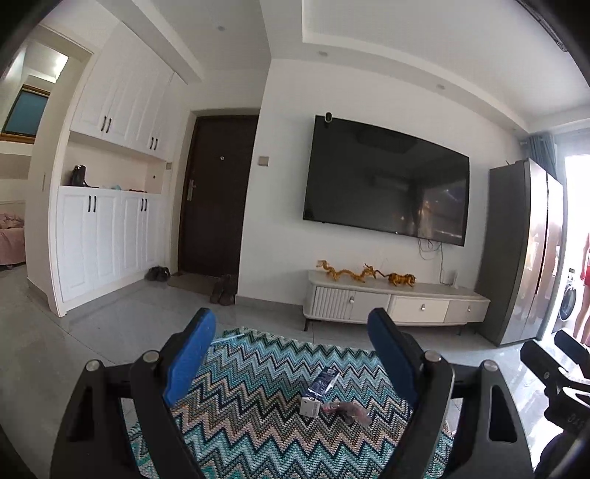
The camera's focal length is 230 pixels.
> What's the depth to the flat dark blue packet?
Approximately 0.43 metres
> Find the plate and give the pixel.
Not in frame
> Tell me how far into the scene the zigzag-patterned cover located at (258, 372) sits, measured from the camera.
Approximately 0.50 metres
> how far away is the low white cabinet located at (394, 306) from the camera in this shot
Approximately 1.60 metres
